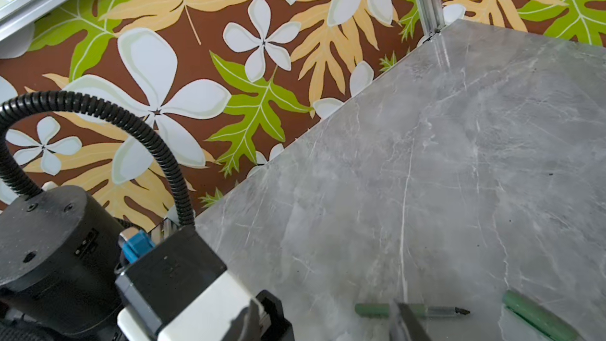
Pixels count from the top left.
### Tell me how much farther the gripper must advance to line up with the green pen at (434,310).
About 7 inches

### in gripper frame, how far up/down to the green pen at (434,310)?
Down 8 inches

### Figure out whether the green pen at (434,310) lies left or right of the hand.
Right

